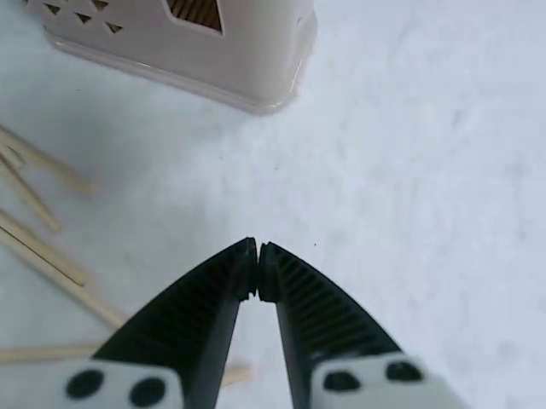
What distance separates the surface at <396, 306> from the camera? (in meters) 0.187 m
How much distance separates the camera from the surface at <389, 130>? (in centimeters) 20.6 cm
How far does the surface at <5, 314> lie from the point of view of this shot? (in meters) 0.185 m
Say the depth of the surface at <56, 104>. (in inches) 8.3 in
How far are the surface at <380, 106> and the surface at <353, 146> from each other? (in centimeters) 2.8 cm
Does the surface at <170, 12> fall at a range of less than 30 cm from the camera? Yes
